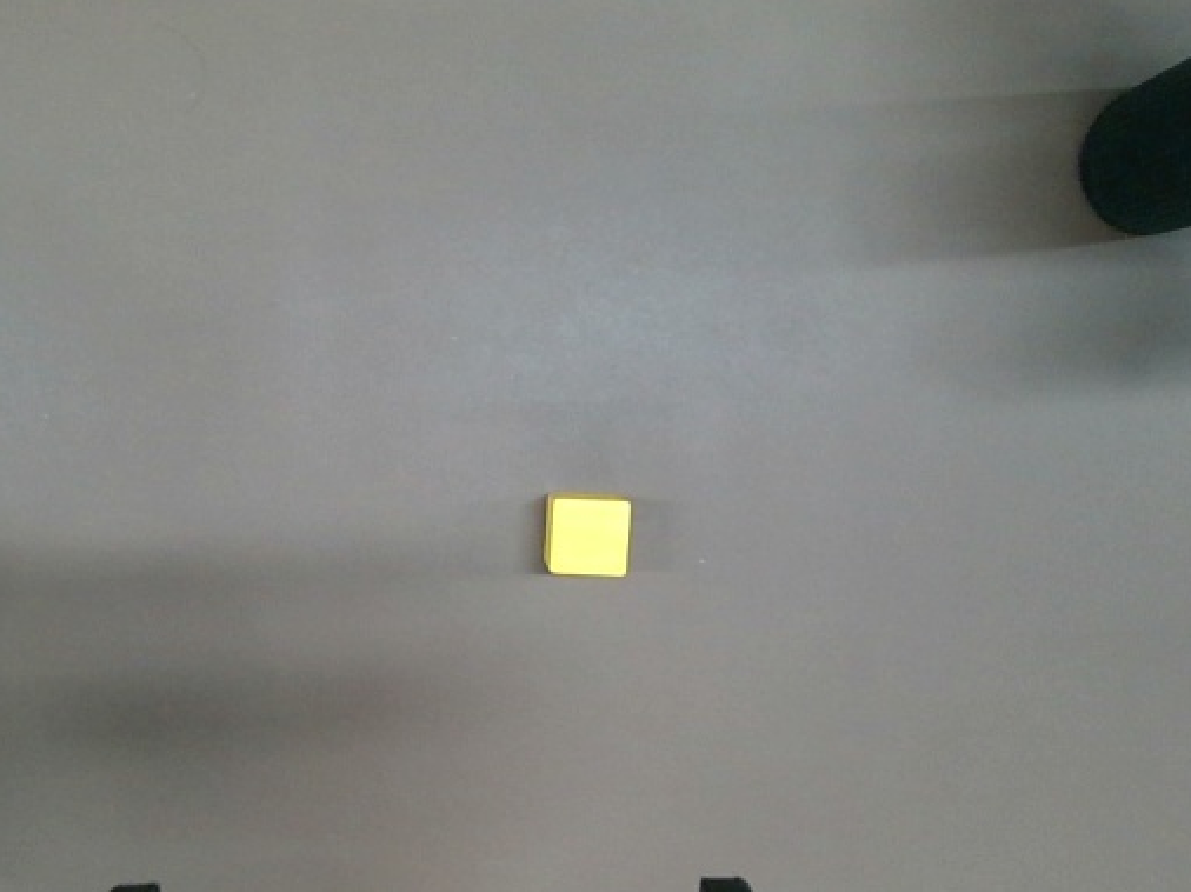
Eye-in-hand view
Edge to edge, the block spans 56 mm.
